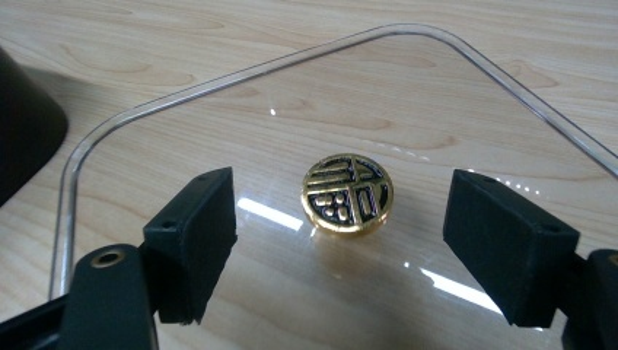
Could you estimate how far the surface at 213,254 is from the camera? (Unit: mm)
82mm.
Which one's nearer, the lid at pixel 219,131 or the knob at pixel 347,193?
The knob, by the look of it.
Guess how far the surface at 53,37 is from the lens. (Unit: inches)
Maybe 10.5in.
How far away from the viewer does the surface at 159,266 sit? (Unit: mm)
It's 68mm away.
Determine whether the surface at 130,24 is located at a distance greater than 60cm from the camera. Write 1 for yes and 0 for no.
0
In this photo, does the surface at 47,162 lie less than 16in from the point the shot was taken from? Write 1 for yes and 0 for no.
1
